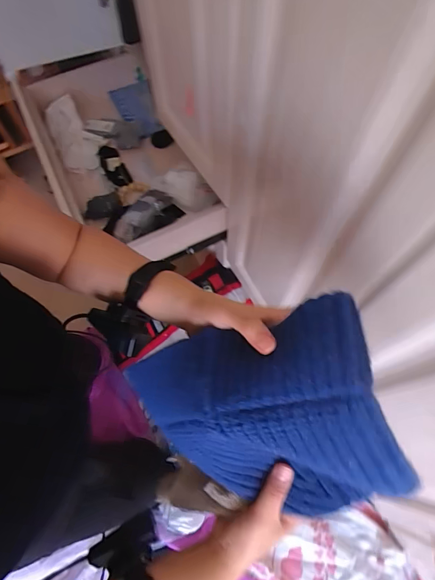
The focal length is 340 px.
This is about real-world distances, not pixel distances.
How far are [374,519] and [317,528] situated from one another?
0.12m

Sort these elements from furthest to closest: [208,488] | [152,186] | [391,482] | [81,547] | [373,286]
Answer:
[152,186] → [81,547] → [373,286] → [208,488] → [391,482]

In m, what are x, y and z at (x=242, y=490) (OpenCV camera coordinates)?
(0.025, 0.198, 0.342)

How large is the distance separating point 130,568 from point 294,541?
0.56 meters

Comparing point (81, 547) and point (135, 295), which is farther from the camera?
point (81, 547)

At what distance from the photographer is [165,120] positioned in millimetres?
868

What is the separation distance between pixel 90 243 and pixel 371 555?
860 mm

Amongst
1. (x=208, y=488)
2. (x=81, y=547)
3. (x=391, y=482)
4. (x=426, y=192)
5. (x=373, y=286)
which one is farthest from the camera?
(x=81, y=547)

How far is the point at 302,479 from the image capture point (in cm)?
34.2

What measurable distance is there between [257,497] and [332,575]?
601 millimetres

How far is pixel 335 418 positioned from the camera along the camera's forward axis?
24.2cm

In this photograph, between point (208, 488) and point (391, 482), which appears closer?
point (391, 482)

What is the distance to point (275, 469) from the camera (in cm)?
33.8

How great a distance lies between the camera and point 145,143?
99.6 cm

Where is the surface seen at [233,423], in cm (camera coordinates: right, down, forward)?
(1.3, 10.7, 27.7)

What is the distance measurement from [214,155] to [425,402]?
2.050ft

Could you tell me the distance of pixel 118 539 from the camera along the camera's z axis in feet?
1.17

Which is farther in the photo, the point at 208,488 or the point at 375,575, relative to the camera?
the point at 375,575

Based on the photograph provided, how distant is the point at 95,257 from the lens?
38.6cm

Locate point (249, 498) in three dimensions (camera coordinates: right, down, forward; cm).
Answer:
(3.1, 20.7, 34.5)

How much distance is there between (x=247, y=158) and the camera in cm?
75.1

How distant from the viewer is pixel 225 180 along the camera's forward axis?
2.726 ft

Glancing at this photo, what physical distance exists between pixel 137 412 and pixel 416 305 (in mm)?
737
